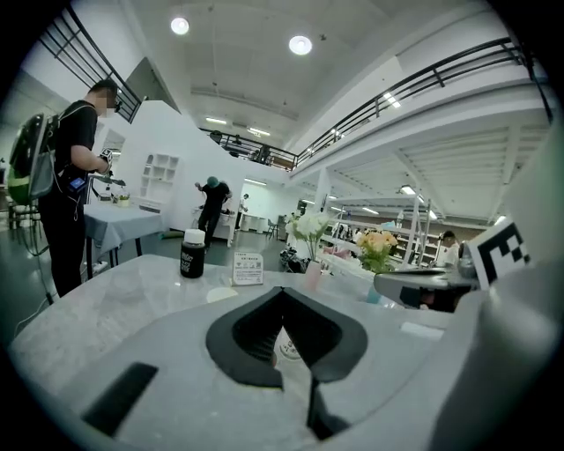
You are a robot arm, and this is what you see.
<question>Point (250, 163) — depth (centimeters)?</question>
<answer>446.7 centimeters.</answer>
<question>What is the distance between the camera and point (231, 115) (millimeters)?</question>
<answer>4814 millimeters.</answer>
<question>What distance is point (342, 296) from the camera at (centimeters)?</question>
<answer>47.7 centimeters.</answer>
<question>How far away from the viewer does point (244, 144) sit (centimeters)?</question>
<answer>452.7 centimeters.</answer>
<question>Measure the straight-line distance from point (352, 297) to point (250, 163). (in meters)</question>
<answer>4.876 meters.</answer>
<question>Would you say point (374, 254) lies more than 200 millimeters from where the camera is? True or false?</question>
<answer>True.</answer>
